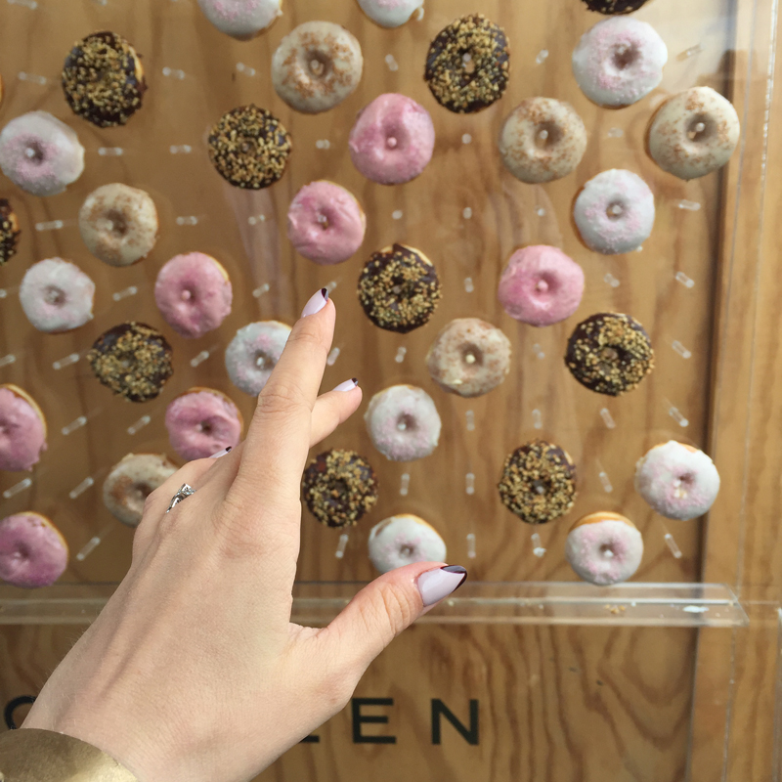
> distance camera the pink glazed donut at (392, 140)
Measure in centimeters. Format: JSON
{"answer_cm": 68.2}
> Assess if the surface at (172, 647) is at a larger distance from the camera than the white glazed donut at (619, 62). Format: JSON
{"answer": false}
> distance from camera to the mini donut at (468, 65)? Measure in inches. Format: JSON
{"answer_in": 26.4}
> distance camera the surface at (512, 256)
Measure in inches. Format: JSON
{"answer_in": 27.7}
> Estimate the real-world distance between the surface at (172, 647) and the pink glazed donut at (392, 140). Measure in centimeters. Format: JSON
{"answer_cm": 41.8}
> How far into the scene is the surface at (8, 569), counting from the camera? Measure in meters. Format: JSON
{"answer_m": 0.754}
